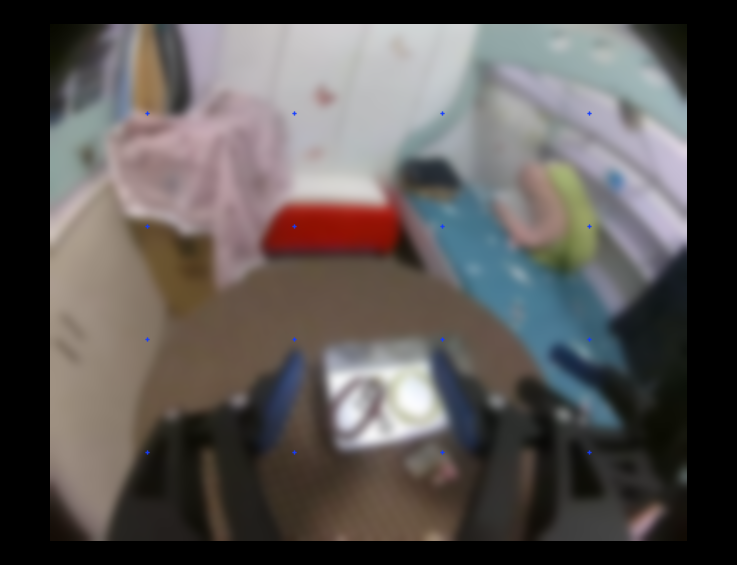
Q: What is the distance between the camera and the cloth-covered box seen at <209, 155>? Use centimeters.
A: The range from the camera to the cloth-covered box seen at <209, 155> is 48.6 cm.
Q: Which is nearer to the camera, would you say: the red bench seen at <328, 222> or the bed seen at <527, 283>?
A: The red bench seen at <328, 222> and the bed seen at <527, 283> differ in depth, and the closer of them is the bed.
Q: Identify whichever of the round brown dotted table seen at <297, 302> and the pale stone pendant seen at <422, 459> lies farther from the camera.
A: Of the round brown dotted table seen at <297, 302> and the pale stone pendant seen at <422, 459>, the one sitting further away is the round brown dotted table.
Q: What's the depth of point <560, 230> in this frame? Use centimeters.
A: The photo places point <560, 230> at a depth of 101.1 cm.
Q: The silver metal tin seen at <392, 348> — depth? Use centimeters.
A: Seen from the camera, the silver metal tin seen at <392, 348> lies at a depth of 24.1 cm.
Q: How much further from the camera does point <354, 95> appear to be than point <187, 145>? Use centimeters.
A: Relative to point <187, 145>, point <354, 95> is further back by 58.5 cm.
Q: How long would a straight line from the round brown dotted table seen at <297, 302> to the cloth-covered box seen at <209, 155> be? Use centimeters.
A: distance from the round brown dotted table seen at <297, 302> to the cloth-covered box seen at <209, 155> is roughly 53.5 cm
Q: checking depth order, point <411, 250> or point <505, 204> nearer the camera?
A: Weighing point <411, 250> against point <505, 204> for camera distance, the nearer is point <505, 204>.
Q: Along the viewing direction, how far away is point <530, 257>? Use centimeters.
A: From the viewpoint of this photo, point <530, 257> is 117.6 cm away.
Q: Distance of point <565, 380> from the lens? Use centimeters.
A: Looking through the camera, point <565, 380> is about 64.0 cm away.
